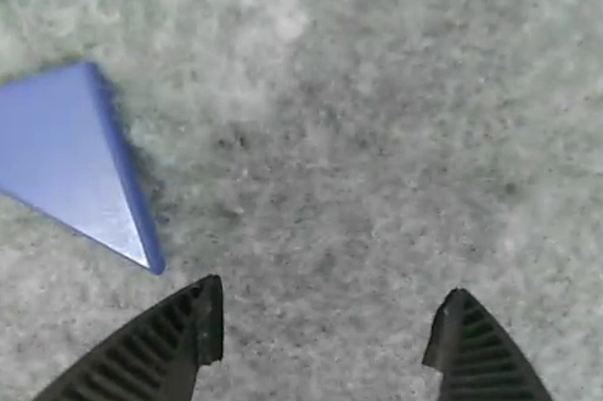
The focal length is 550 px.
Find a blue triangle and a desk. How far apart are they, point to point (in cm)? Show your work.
Blue triangle: at (54, 164), depth ≈ 12.2 cm
Desk: at (344, 97), depth ≈ 12.9 cm
Difference in the image plane ≈ 6.7 cm
Depth difference = 12.9 − 12.2 = 0.7 cm
Straight-line distance = √(difference in the image plane² + depth difference²) = √(6.7² + 0.7²) = 6.7 cm
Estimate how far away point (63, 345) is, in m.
0.136
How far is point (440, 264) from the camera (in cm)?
13.6
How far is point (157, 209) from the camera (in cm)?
13.2
